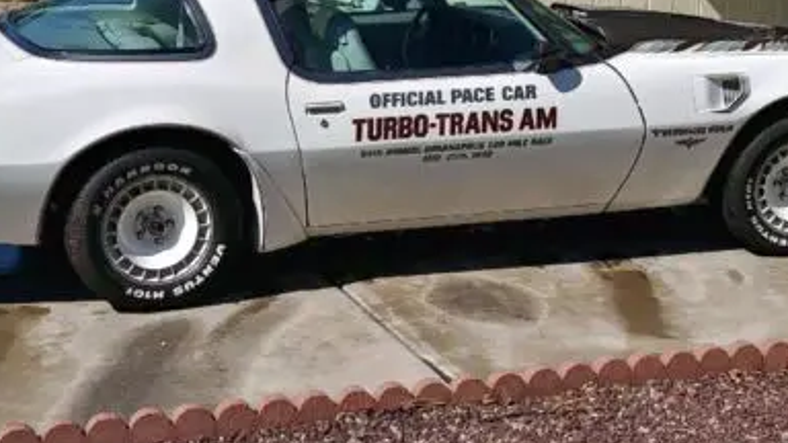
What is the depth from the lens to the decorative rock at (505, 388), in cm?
477.3
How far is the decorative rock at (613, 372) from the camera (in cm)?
491.8
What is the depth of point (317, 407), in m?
4.551
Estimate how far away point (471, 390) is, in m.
4.746
